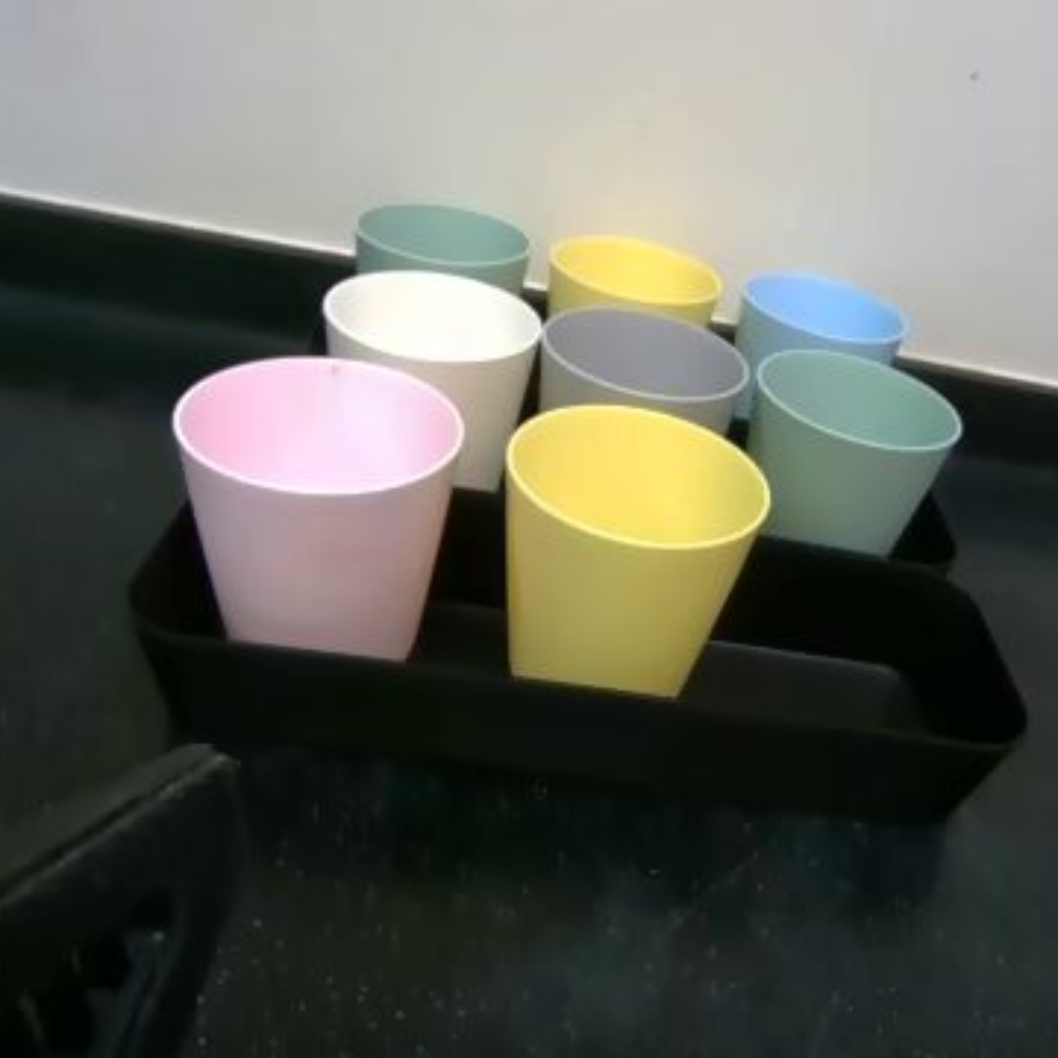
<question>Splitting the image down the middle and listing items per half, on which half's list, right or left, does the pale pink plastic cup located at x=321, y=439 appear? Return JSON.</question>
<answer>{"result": "left"}</answer>
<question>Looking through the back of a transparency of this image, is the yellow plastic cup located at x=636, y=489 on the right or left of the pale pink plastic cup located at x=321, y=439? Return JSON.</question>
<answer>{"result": "left"}</answer>
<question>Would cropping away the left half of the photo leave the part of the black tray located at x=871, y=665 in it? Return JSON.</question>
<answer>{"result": "yes"}</answer>
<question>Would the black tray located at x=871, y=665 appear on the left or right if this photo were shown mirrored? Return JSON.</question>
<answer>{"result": "left"}</answer>
